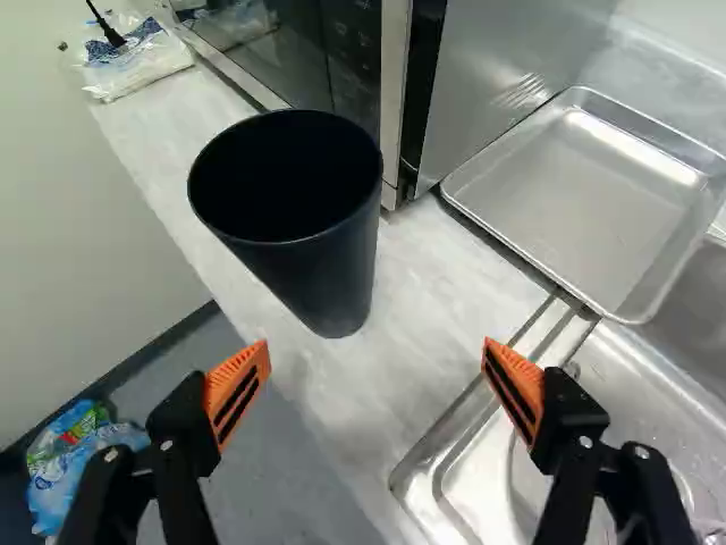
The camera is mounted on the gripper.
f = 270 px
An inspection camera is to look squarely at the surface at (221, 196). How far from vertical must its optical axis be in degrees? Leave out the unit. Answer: 86
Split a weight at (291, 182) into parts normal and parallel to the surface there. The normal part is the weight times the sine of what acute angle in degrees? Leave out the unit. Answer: 11
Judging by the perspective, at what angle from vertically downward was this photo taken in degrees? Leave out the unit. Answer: 27
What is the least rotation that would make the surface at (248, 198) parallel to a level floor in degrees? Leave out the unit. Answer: 84
